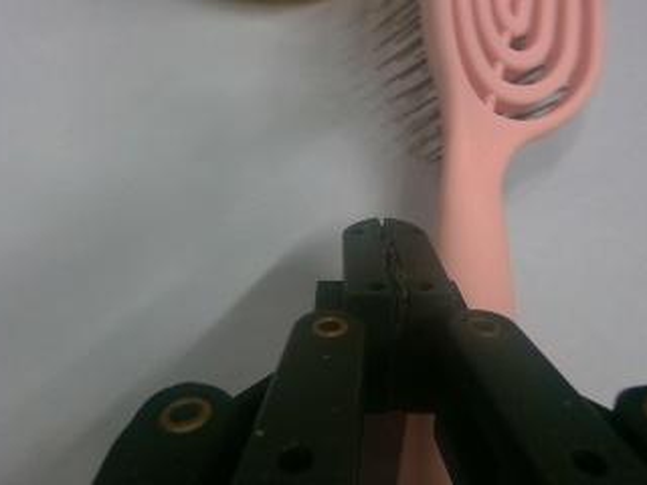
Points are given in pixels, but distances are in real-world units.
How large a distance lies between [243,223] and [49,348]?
5.2cm

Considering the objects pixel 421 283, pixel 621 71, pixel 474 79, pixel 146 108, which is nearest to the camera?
pixel 421 283

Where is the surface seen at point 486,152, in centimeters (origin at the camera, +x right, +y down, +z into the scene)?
(3.9, -2.1, 10.3)

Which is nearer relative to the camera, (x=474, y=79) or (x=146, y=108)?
(x=474, y=79)

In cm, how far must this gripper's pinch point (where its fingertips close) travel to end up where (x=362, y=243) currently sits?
2.4

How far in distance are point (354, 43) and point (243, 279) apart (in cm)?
9.1

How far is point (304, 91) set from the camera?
13.8 cm

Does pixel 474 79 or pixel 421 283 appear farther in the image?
pixel 474 79

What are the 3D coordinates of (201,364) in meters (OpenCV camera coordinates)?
(-0.028, 0.028, 0.103)

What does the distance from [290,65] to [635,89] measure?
0.135m

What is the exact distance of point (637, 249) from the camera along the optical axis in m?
0.137

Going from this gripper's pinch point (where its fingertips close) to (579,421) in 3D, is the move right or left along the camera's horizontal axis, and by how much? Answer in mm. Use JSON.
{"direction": "right", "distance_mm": 17}

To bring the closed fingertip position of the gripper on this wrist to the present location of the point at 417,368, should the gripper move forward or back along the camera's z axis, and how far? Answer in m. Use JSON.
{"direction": "back", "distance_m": 0.035}

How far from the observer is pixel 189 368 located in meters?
0.102

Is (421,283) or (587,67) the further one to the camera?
(587,67)

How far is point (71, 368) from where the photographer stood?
0.323 feet

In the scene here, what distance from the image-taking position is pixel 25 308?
0.102m

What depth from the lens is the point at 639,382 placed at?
12.0 centimetres

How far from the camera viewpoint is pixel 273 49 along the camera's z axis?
5.60 inches

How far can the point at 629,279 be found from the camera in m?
0.132

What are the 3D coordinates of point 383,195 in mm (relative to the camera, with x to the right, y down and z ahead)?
(18, -14, 128)

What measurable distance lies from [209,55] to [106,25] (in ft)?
0.104

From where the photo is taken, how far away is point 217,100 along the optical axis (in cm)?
13.1

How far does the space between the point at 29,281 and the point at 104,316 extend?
0.019 m

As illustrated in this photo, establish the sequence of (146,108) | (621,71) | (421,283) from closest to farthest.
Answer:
(421,283), (146,108), (621,71)

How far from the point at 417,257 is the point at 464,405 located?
3.0 centimetres

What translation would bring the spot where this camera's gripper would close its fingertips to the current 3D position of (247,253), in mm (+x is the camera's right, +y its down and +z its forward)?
(-33, -5, 2)
